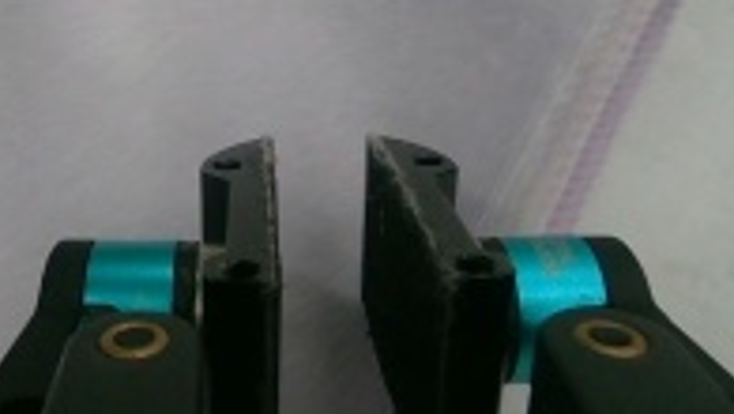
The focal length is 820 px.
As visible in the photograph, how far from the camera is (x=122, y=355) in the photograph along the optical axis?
0.202 feet

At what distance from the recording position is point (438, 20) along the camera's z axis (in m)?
0.131

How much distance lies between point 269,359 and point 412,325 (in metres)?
0.016

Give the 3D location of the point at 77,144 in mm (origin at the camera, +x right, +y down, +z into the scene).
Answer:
(-48, -10, 129)

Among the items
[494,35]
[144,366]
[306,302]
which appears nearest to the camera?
[144,366]

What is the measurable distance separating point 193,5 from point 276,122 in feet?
0.119

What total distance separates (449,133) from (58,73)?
0.068 m

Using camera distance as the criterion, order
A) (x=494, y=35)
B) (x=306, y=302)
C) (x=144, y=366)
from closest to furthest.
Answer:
1. (x=144, y=366)
2. (x=306, y=302)
3. (x=494, y=35)

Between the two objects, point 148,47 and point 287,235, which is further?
point 148,47

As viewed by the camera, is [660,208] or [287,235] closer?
[287,235]

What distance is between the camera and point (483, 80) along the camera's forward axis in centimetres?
12.1

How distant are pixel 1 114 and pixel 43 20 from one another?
0.068 ft

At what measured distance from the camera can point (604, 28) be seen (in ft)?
0.437

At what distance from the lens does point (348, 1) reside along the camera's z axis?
0.450 feet

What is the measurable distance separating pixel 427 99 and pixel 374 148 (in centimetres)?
2.7

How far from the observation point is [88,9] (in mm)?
142

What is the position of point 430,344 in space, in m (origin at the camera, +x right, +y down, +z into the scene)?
(0.005, 0.012, 0.077)

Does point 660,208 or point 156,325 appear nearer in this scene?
point 156,325

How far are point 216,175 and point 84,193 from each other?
4.4 cm

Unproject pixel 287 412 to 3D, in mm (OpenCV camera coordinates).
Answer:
(-9, 24, 95)

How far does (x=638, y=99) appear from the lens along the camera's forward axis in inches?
5.43

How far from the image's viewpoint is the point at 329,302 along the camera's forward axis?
0.102 metres

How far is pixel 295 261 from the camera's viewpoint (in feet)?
0.346
